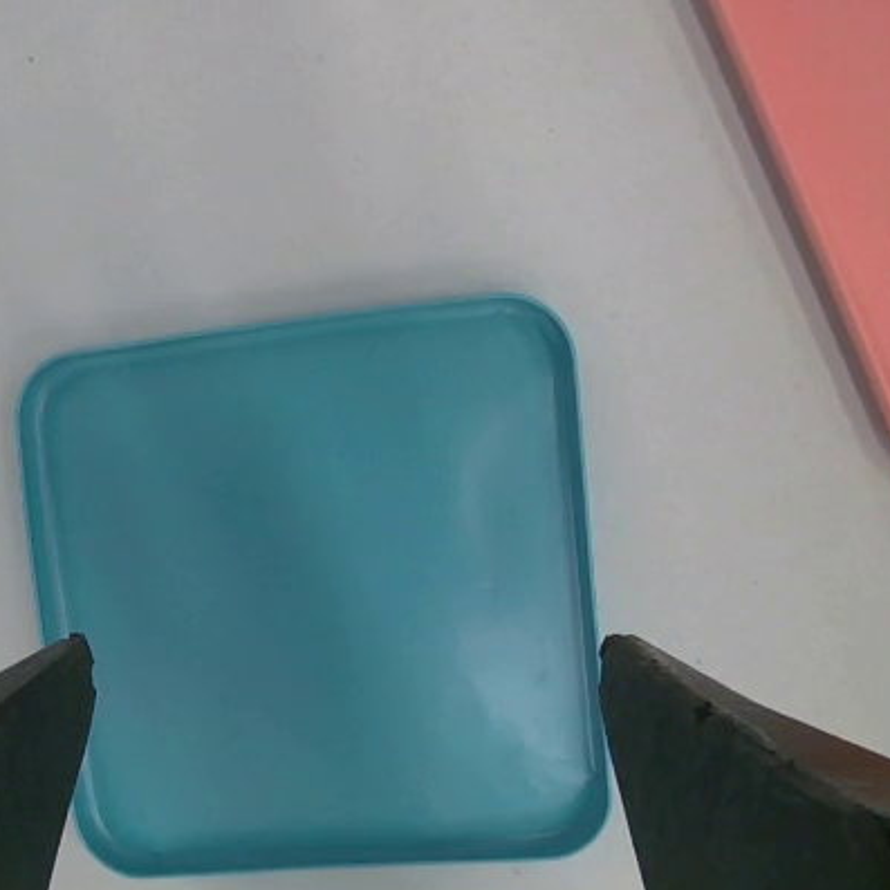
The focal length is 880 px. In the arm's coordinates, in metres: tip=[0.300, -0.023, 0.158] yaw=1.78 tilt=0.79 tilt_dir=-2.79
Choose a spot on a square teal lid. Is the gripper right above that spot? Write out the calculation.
Square teal lid: at (312, 532)
Where the gripper would land: (412, 552)
Error right in the image ≈ -0.033 m
Error up in the image ≈ 0.007 m
Image right, in the arm's axes = (cos(yaw), sin(yaw)) = (cos(1.78), sin(1.78)) = (-0.208, 0.978)
Image up, in the arm's axes = (-sin(yaw), cos(yaw)) = (-0.978, -0.208)
Move = error right × image right + error up × image up = -0.033 × (-0.208, 0.978) + 0.007 × (-0.978, -0.208) = (0.000, -0.034) m
New position = tip + move = (0.300, -0.023) + (0.000, -0.034) = (0.300, -0.057) m
Distance to move = √(0.000² + (-0.034)²) = 0.034 m
Lined up (within 0.02 m)? 0.034 ≥ 0.02, so no
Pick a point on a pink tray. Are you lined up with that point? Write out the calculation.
Pink tray: at (879, 95)
Where the gripper would land: (412, 552)
Error right in the image ≈ 0.138 m
Error up in the image ≈ 0.136 m
Image right, in the arm's axes = (cos(yaw), sin(yaw)) = (cos(1.78), sin(1.78)) = (-0.208, 0.978)
Image up, in the arm's axes = (-sin(yaw), cos(yaw)) = (-0.978, -0.208)
Move = error right × image right + error up × image up = 0.138 × (-0.208, 0.978) + 0.136 × (-0.978, -0.208) = (-0.162, 0.107) m
New position = tip + move = (0.300, -0.023) + (-0.162, 0.107) = (0.138, 0.084) m
Distance to move = √((-0.162)² + 0.107²) = 0.194 m
Lined up (within 0.02 m)? 0.194 ≥ 0.02, so no
